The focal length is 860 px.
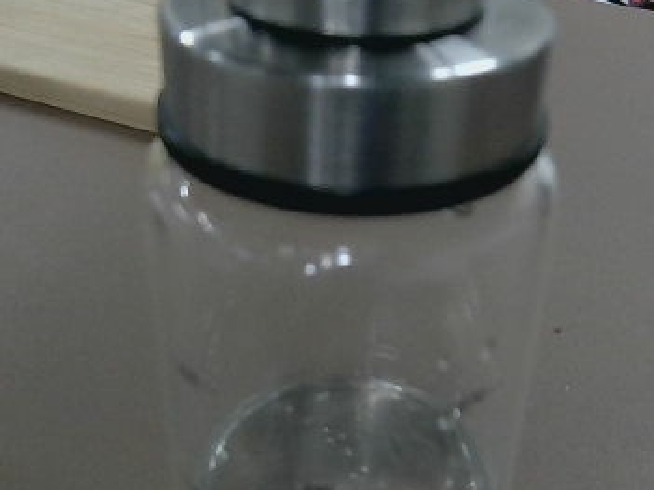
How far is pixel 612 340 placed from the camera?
0.30 meters

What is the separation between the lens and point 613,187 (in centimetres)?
38.3

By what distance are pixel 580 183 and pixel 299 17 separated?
31.2 cm

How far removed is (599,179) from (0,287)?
25.7cm

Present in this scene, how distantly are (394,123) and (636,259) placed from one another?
271mm

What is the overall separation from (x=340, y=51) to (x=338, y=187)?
16mm

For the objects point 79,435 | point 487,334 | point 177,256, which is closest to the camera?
point 177,256

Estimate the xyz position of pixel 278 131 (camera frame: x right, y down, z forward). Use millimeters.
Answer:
(-5, -13, 97)

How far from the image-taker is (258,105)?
0.316 feet

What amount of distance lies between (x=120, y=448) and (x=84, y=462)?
1.1 centimetres

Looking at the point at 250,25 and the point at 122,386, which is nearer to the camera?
the point at 250,25

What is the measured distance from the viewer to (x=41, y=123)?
42.9cm

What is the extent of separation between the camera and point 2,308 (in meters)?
0.32

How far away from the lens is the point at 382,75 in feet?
0.31

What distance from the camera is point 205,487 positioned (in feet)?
0.45

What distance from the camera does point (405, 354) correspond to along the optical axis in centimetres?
12.4

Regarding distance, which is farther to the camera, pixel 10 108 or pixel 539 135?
pixel 10 108

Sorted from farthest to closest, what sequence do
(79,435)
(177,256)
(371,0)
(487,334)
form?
(79,435)
(487,334)
(177,256)
(371,0)

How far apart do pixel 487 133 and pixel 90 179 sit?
309 millimetres

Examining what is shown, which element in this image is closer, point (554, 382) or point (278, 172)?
point (278, 172)

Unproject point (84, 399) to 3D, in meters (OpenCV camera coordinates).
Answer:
(-0.077, 0.049, 0.279)

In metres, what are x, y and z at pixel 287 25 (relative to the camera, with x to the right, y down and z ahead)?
(-0.004, -0.025, 0.098)

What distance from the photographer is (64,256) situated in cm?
34.1
